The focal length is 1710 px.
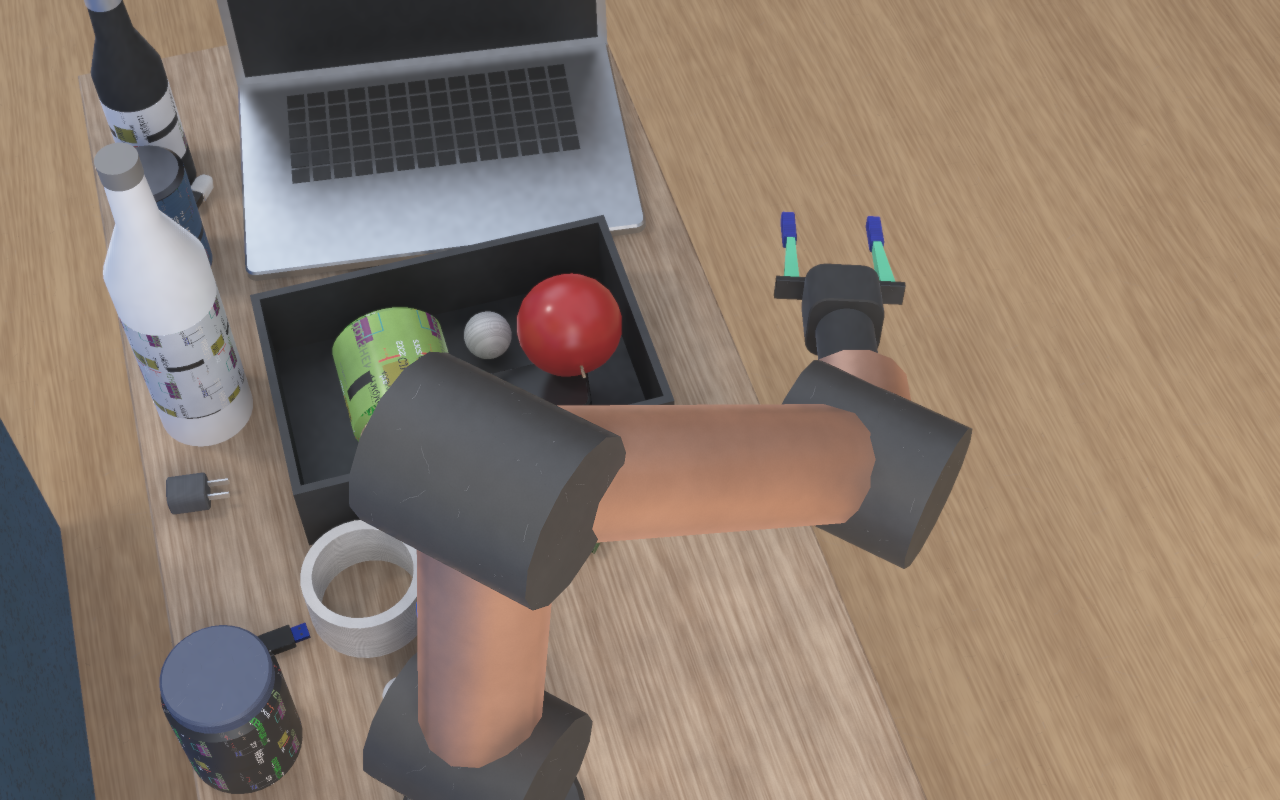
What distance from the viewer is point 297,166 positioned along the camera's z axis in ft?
5.11

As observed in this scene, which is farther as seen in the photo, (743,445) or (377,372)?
(377,372)

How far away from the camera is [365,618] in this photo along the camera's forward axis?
125.5cm

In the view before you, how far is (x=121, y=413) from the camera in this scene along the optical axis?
2.34 metres

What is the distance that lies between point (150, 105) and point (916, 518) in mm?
787

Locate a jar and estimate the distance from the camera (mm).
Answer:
(231, 709), 1140 mm

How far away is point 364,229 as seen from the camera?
1.52 metres

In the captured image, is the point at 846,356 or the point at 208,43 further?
the point at 208,43

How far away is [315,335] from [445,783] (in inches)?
20.69

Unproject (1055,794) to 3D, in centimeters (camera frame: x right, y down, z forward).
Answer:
(49.2, 46.7, 202.5)

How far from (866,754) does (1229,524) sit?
3.825ft

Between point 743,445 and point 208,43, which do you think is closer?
point 743,445

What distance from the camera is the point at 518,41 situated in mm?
1634

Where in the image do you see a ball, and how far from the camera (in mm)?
[487,335], 1416 mm

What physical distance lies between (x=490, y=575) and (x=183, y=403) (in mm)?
572

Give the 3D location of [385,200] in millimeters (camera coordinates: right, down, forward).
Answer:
(-228, -179, 1537)

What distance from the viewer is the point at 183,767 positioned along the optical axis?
6.707 ft

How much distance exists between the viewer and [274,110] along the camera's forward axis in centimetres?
160.1

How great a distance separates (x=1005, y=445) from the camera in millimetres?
2308
